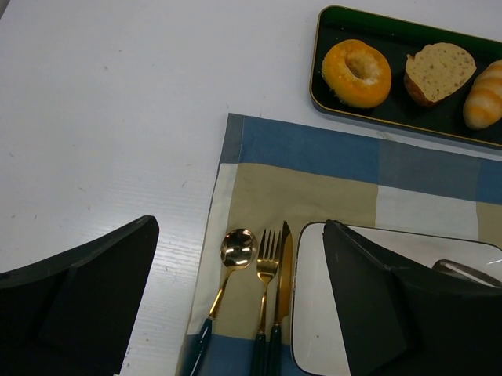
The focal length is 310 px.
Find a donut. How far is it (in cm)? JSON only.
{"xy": [354, 70], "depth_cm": 41.3}
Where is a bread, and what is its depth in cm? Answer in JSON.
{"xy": [440, 70], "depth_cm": 42.6}
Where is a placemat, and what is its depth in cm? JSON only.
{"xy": [302, 175], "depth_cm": 37.4}
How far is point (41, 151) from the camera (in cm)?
36.5
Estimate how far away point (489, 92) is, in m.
0.41
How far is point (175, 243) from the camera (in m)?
0.35
